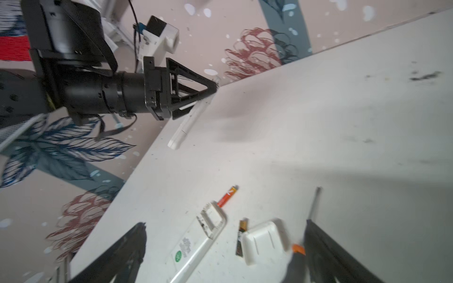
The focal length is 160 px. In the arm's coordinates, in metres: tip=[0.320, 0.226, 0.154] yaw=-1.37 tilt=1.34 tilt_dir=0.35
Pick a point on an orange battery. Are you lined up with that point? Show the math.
Orange battery: pixel (233, 190)
Spot straight below the gripper: (290, 271)
Gap right in the picture ~ -0.070 m
Gap up in the picture ~ 0.118 m
Picture right, in the arm's axes = (cos(yaw), sin(yaw)) = (cos(-1.37), sin(-1.37)) = (0.199, -0.980)
Picture up, in the arm's axes = (-sin(yaw), cos(yaw)) = (0.980, 0.199)
Move = gap right * picture right + gap up * picture up = -0.070 * (0.199, -0.980) + 0.118 * (0.980, 0.199) = (0.102, 0.092) m
Target = tip + move = (0.320, 0.226) + (0.102, 0.092) = (0.422, 0.318) m
Length of the move = sqrt(0.102**2 + 0.092**2) = 0.137 m
Lined up (within 0.02 m)? 0.137 >= 0.02, so no
